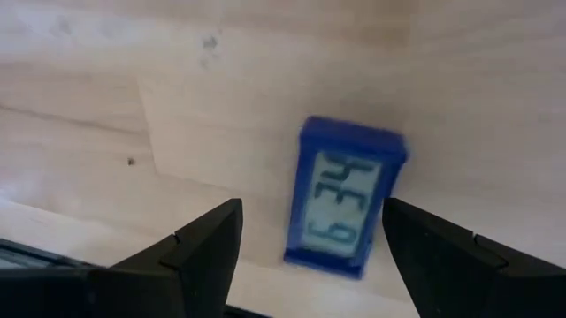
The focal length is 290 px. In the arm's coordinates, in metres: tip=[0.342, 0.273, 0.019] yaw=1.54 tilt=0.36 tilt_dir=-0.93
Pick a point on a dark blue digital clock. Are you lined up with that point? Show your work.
Dark blue digital clock: pixel (347, 196)
Going straight down, the gripper lands at: (311, 208)
Error right in the picture ≈ 0.013 m
Error up in the picture ≈ 0.009 m
Picture right, in the arm's axes = (cos(yaw), sin(yaw)) = (cos(1.54), sin(1.54)) = (0.031, 1.000)
Picture up, in the arm's axes = (-sin(yaw), cos(yaw)) = (-1.000, 0.031)
Move = error right × picture right + error up × picture up = 0.013 × (0.031, 1.000) + 0.009 × (-1.000, 0.031) = (-0.009, 0.013) m
Goal = tip + move = (0.342, 0.273) + (-0.009, 0.013) = (0.333, 0.286) m
Distance to move = √((-0.009)² + 0.013²) = 0.016 m
Lined up (within 0.02 m)? 0.016 < 0.02, so yes
